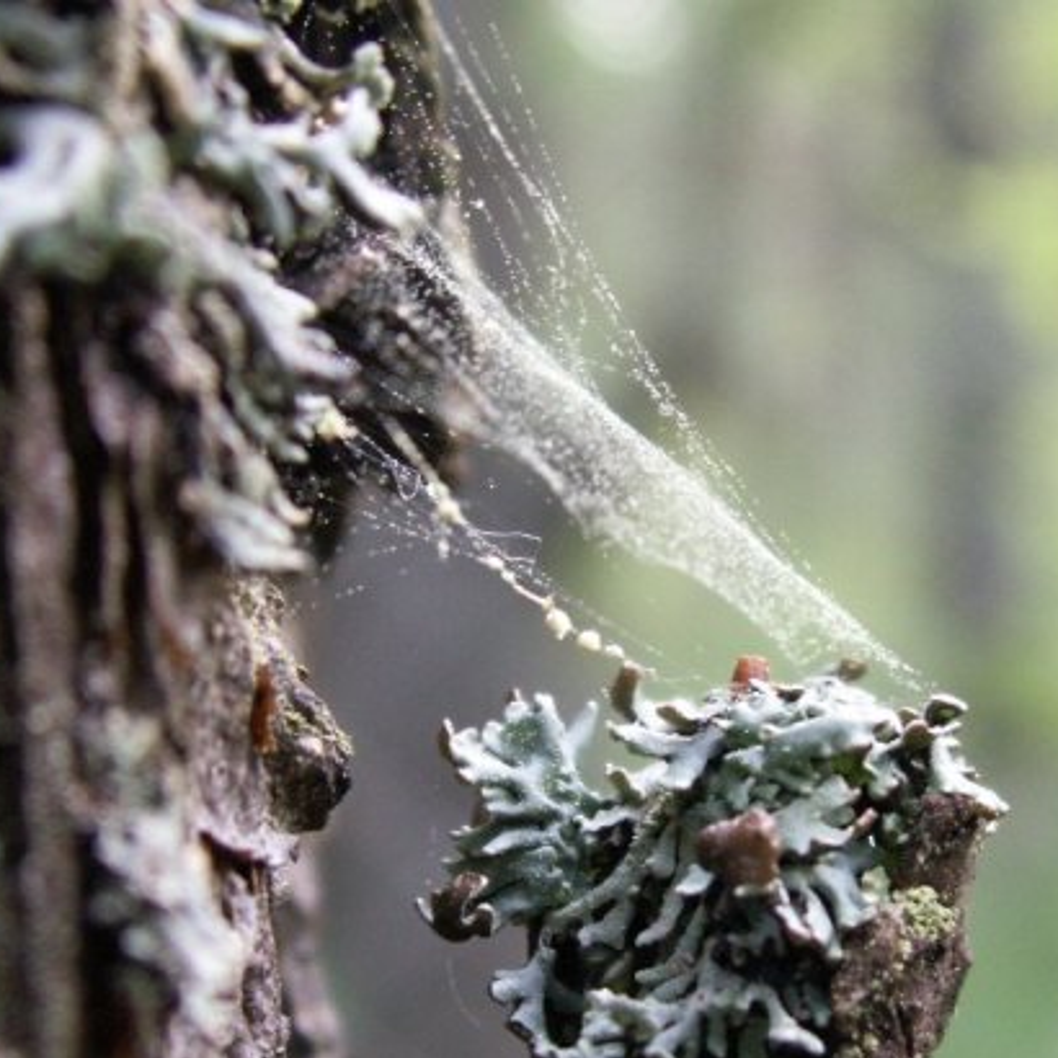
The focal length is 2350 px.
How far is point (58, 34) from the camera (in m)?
0.124
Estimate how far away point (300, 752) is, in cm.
15.9
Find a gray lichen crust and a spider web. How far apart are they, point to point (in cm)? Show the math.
Gray lichen crust: at (710, 997), depth ≈ 14.9 cm
Spider web: at (571, 409), depth ≈ 17.8 cm
Gap in the image plane ≈ 4.2 cm
Depth gap = 17.8 − 14.9 = 2.9 cm
Total distance = √(gap in the image plane² + depth gap²) = √(4.2² + 2.9²) = 5.1 cm
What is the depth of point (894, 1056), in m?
0.153
